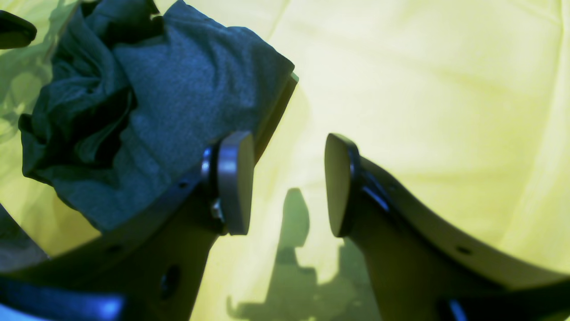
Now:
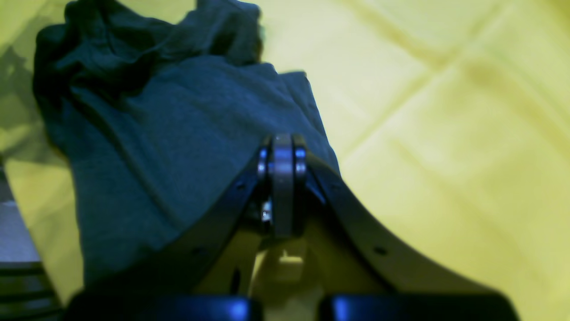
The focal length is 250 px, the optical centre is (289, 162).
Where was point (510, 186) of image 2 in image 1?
[411, 23]
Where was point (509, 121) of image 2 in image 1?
out of view
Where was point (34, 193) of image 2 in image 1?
[6, 199]
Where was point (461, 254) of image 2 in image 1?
[384, 98]
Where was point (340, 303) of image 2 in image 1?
on the gripper
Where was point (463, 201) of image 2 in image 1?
[373, 53]
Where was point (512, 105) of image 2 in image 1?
out of view
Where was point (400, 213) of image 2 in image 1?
[321, 86]
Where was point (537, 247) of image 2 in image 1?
[451, 65]
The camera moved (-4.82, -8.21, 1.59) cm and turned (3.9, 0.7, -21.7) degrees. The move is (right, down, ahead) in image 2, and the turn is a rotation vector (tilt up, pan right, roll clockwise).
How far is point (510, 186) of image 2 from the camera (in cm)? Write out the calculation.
Same point in image 1: (411, 23)
Lens distortion: small
Corrected for the turn = (411, 23) rotated by (-3.9, -0.7, 21.7) degrees = (442, 97)
Shift in y = 97 − 186 = -89 px
Pixels from centre = 97 − 162 = -65 px
Depth = (focal length × move down − pixels from centre × move ahead) / shift = (250 × (-8.21) − (-65) × 1.59) / (-89) = (-2052.5 − (-103.35)) / (-89) = -1949.15 / (-89) = 21.9 cm
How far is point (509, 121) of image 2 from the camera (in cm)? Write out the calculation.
Same point in image 1: out of view, so can't triangulate
Estimated depth ≈ 23.2 cm
